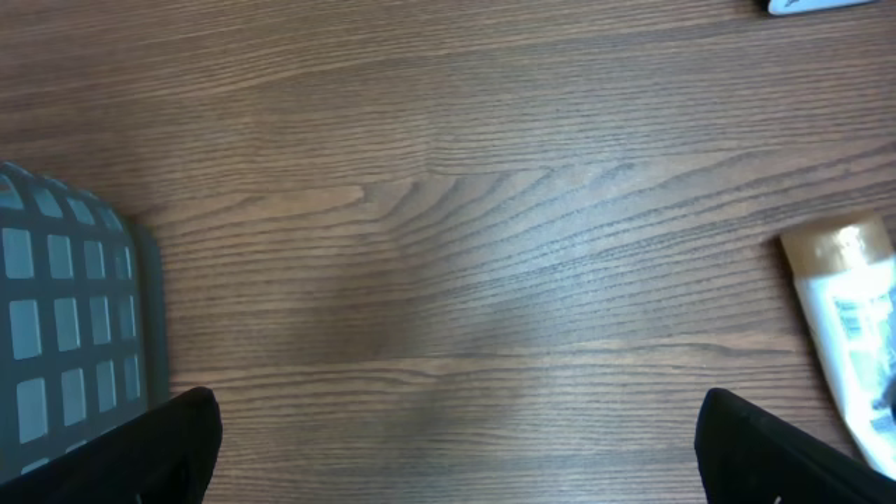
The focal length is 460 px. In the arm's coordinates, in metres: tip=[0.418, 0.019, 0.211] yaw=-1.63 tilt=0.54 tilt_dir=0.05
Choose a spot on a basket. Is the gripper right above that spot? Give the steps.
Basket: at (63, 336)
Spot straight below the gripper: (468, 329)
Gap right in the image ≈ -0.198 m
Gap up in the image ≈ 0.002 m
Image right, in the arm's axes = (cos(yaw), sin(yaw)) = (cos(-1.63), sin(-1.63)) = (-0.059, -0.998)
Image up, in the arm's axes = (-sin(yaw), cos(yaw)) = (0.998, -0.059)
Move = gap right × image right + gap up × image up = -0.198 × (-0.059, -0.998) + 0.002 × (0.998, -0.059) = (0.014, 0.197) m
Target = tip + move = (0.418, 0.019) + (0.014, 0.197) = (0.432, 0.216) m
Length of the move = √(0.014² + 0.197²) = 0.197 m
Lined up (within 0.02 m)? 0.197 ≥ 0.02, so no
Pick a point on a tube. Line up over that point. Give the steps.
Tube: at (847, 322)
Spot straight below the gripper: (468, 329)
Gap right in the image ≈ 0.232 m
Gap up in the image ≈ 0.008 m
Image right, in the arm's axes = (cos(yaw), sin(yaw)) = (cos(-1.63), sin(-1.63)) = (-0.059, -0.998)
Image up, in the arm's axes = (-sin(yaw), cos(yaw)) = (0.998, -0.059)
Move = gap right × image right + gap up × image up = 0.232 × (-0.059, -0.998) + 0.008 × (0.998, -0.059) = (-0.006, -0.232) m
Target = tip + move = (0.418, 0.019) + (-0.006, -0.232) = (0.412, -0.213) m
Length of the move = √((-0.006)² + (-0.232)²) = 0.232 m
Lined up before the move (within 0.02 m)? 0.232 ≥ 0.02, so no
